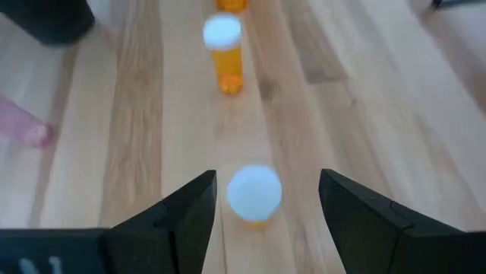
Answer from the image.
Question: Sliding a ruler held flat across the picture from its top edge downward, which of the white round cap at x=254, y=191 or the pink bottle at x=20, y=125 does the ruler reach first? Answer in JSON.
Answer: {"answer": "the pink bottle"}

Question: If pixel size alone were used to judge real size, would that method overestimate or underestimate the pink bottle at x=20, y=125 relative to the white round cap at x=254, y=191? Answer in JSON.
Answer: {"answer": "underestimate"}

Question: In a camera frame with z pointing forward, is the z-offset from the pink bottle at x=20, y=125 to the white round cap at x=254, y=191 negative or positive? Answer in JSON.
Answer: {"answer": "negative"}

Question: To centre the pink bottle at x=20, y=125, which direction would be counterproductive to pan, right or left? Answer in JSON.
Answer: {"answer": "right"}

